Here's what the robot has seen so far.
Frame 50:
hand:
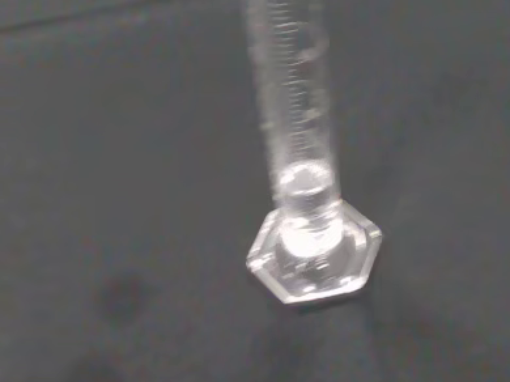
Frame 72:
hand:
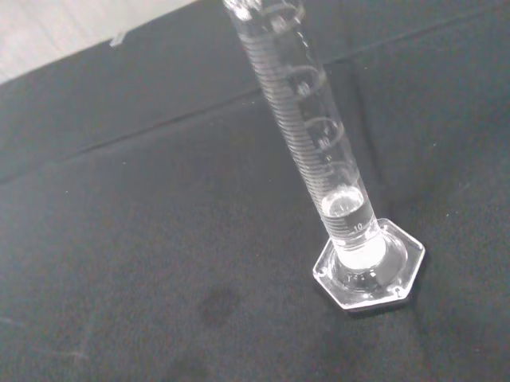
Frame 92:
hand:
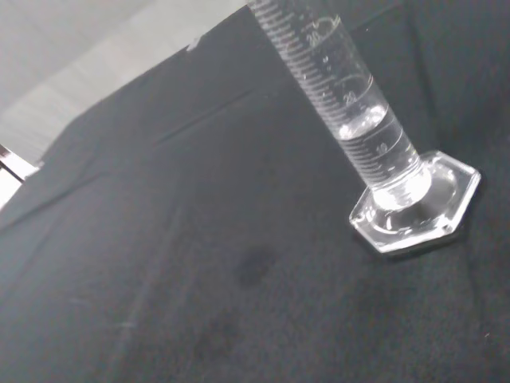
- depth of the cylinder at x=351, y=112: 20.0 cm
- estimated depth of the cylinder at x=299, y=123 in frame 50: 31.4 cm
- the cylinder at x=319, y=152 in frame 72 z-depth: 21.6 cm
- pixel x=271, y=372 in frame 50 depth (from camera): 34.7 cm
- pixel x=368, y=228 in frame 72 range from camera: 25.3 cm
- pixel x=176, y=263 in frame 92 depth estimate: 33.1 cm
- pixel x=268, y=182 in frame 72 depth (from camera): 36.9 cm
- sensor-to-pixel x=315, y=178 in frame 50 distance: 34.0 cm
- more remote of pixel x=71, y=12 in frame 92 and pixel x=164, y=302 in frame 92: pixel x=71, y=12 in frame 92
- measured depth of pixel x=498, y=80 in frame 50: 45.0 cm
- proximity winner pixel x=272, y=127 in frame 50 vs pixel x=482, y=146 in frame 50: pixel x=272, y=127 in frame 50
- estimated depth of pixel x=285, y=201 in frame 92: 30.7 cm
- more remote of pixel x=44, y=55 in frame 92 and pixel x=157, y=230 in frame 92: pixel x=44, y=55 in frame 92
